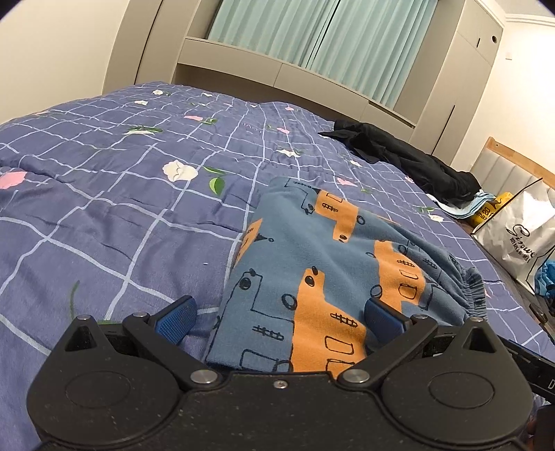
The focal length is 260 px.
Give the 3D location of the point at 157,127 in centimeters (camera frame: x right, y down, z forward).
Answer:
(-20.8, -19.0, 37.3)

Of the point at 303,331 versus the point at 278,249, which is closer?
the point at 303,331

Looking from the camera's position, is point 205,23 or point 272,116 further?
point 205,23

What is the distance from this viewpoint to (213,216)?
0.736 ft

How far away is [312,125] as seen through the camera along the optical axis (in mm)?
979

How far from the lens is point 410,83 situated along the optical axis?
1836 millimetres

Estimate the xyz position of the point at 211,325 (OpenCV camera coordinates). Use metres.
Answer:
(-0.037, 0.046, 0.130)

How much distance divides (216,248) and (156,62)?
1.839m

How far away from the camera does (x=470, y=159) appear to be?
170.1 cm

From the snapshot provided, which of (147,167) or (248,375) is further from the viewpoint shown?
(147,167)

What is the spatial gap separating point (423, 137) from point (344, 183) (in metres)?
1.893

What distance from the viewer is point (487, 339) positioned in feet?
0.218

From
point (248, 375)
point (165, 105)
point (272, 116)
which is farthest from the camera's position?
point (272, 116)

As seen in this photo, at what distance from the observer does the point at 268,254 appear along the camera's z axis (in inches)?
6.37

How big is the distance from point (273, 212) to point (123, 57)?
1.960m

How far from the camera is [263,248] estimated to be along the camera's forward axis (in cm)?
16.6

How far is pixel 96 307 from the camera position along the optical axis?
104mm

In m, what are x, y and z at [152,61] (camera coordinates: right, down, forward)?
(-0.876, -1.216, 1.297)

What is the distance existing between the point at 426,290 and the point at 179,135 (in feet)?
1.300

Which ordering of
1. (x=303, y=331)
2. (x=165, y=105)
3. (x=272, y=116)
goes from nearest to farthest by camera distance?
(x=303, y=331)
(x=165, y=105)
(x=272, y=116)

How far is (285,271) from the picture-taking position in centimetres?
15.3

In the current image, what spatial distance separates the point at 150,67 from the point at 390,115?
178.7 cm

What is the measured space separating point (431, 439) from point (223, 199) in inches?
9.78
